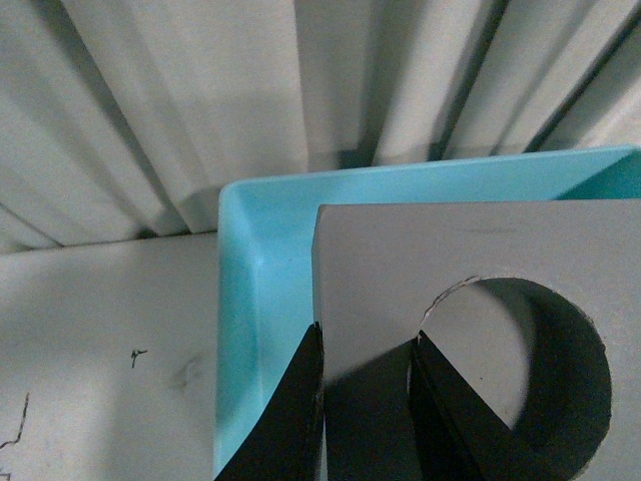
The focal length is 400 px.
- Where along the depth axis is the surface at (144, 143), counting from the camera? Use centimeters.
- 25.7 centimeters
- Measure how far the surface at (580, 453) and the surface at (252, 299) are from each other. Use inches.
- 10.2 inches
